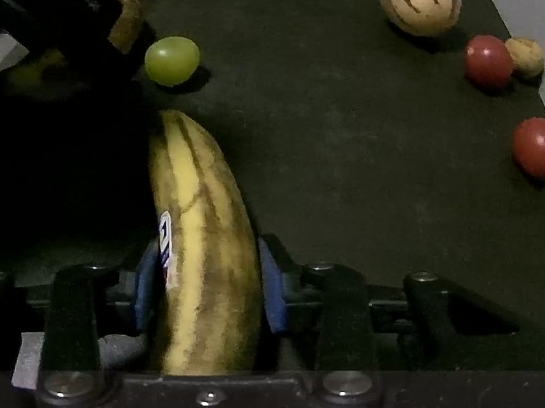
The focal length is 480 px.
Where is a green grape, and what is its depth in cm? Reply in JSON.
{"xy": [173, 58], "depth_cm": 23.6}
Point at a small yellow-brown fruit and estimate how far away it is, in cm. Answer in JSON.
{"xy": [529, 61], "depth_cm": 24.7}
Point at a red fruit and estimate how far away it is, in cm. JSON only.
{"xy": [540, 146], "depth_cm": 18.9}
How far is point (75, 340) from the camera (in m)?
0.069
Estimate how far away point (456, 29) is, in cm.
30.4
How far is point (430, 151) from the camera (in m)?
0.216
